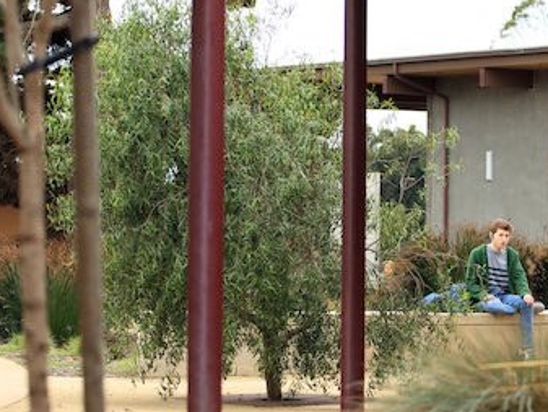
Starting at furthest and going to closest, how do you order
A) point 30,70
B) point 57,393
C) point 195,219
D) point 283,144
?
point 57,393 > point 283,144 > point 195,219 > point 30,70

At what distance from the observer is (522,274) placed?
595 inches

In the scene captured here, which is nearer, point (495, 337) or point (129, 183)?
point (495, 337)

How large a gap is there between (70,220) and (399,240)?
9.37 feet

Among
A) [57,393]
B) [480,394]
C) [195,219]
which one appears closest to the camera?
[480,394]

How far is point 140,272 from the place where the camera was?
1207 cm

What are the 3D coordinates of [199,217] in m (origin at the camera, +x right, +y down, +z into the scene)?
(-0.36, 0.05, 7.34)

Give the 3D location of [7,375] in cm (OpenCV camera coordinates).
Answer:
(-267, 170, 1558)

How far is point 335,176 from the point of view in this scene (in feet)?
40.1

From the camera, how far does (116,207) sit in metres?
12.1

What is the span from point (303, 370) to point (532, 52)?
17.2 meters

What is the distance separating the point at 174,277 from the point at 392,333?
187 centimetres

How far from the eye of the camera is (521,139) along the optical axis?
102 feet

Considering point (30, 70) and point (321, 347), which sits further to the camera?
point (321, 347)

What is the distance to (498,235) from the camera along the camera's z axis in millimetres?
14444

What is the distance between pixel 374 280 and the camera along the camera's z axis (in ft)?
40.7

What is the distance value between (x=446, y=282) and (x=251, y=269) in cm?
218

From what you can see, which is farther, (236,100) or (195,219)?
(236,100)

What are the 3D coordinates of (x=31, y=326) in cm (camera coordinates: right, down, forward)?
(-66, 33, 422)

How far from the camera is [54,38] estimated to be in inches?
1070

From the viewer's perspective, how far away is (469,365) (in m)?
6.13

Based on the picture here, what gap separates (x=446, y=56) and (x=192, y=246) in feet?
76.3

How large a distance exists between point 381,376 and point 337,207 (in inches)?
55.3
